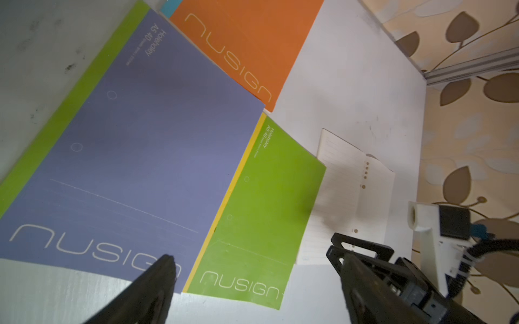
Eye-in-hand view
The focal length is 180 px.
- Euclidean distance to the purple notebook @ <154, 140> from fingertips: 14 centimetres
